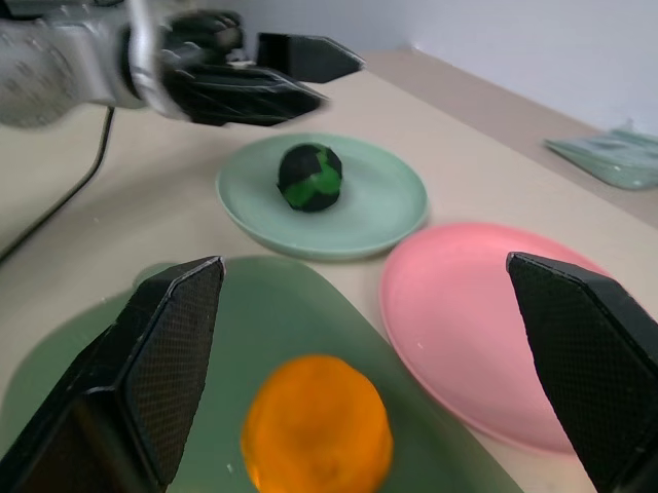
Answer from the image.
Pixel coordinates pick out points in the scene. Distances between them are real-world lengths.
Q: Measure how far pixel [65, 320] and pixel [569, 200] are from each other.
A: They're about 47.0 centimeters apart.
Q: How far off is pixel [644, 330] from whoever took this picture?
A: Depth: 6.3 centimeters.
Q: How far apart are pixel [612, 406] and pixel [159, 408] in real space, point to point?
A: ~7.3 centimeters
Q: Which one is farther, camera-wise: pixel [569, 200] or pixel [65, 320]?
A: Pixel [569, 200] is farther.
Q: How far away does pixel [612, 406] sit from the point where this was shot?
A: Somewhere near 6.4 centimeters.
